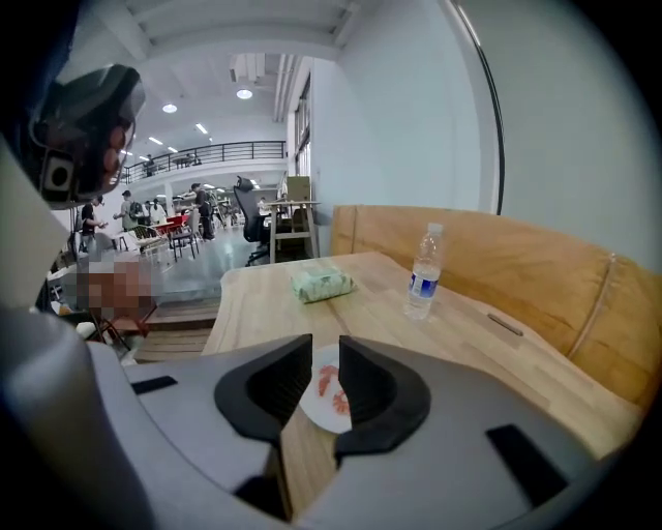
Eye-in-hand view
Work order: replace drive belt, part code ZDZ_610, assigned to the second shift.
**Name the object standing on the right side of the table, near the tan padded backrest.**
It is a clear plastic bottle with a blue label.

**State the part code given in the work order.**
ZDZ_610

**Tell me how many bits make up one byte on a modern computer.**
Eight bits

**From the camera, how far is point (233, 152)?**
The depth of point (233, 152) is 4.47 metres.

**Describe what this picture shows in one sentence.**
A gripper with black jaws reaches over a wooden table in a large, bright indoor space with people and chairs in the background.

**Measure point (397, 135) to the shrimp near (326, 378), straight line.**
Going straight from point (397, 135) to the shrimp near (326, 378) covers 1.04 metres.

